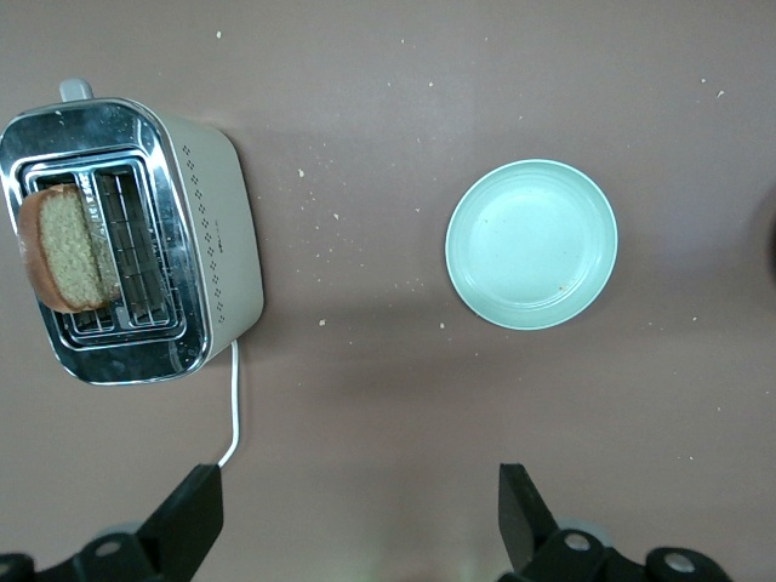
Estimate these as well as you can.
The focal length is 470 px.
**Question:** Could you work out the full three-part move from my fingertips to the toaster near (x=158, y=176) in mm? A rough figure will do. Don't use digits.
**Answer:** Left one hundred eighty-four millimetres, up one hundred forty-two millimetres, forward two hundred thirty-seven millimetres.

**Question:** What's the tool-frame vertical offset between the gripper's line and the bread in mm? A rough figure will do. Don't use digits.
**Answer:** Up sixty-two millimetres.

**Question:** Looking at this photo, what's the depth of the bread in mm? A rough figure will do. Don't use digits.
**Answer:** Three hundred eighty-two millimetres.

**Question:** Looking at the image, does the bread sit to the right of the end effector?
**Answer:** No.

